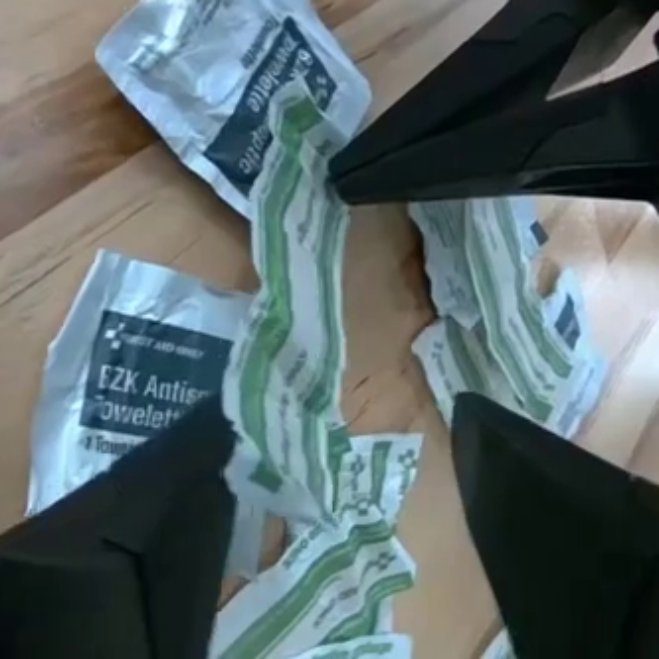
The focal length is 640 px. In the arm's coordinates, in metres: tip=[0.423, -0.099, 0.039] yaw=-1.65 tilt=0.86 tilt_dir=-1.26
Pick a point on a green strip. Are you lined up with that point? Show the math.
Green strip: at (278, 620)
Where the gripper would land if it went straight down: (252, 401)
Error right in the image ≈ 0.011 m
Error up in the image ≈ -0.050 m
Image right, in the arm's axes = (cos(yaw), sin(yaw)) = (cos(-1.65), sin(-1.65)) = (-0.079, -0.997)
Image up, in the arm's axes = (-sin(yaw), cos(yaw)) = (0.997, -0.079)
Move = error right × image right + error up × image up = 0.011 × (-0.079, -0.997) + (-0.050) × (0.997, -0.079) = (-0.051, -0.007) m
Goal = tip + move = (0.423, -0.099) + (-0.051, -0.007) = (0.372, -0.106) m
Length of the move = √((-0.051)² + (-0.007)²) = 0.051 m
Lined up (within 0.02 m)? 0.051 ≥ 0.02, so no
